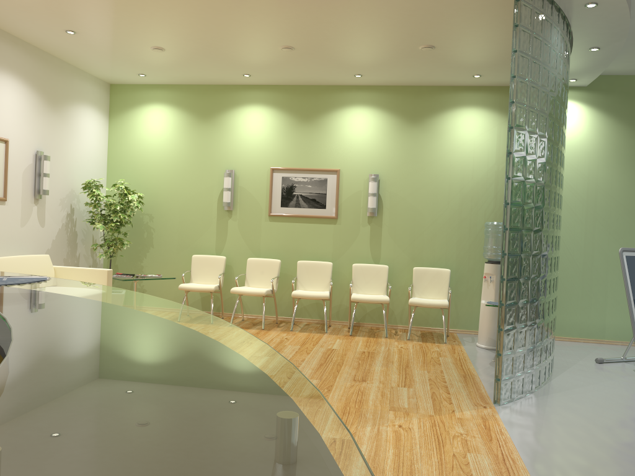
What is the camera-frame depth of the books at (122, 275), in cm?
700.8
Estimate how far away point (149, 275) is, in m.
7.124
